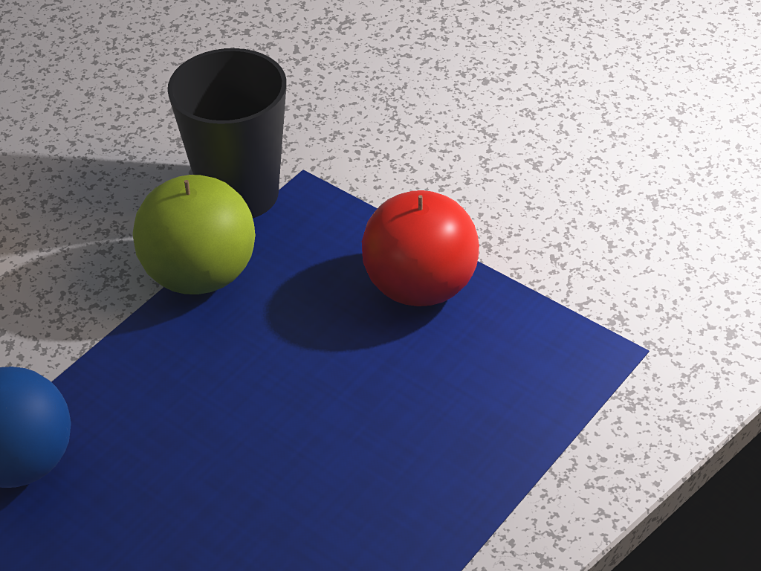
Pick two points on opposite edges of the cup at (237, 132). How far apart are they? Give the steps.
Real size ≈ 6.6 cm
Endpoints: (178, 128), (282, 136)
Size in pixels = √((282 − 178)² + (136 − 128)²) = 104 px
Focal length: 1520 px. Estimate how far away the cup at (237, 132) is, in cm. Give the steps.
Depth = focal length × real size / size in pixels = 1520 × 6.6 / 104 = 96.5 cm
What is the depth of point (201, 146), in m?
0.947
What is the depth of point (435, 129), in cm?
106.0
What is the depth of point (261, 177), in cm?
97.3
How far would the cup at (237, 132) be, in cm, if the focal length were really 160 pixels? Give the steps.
Depth = focal length × real size / size in pixels = 160 × 6.6 / 104 = 10.2 cm
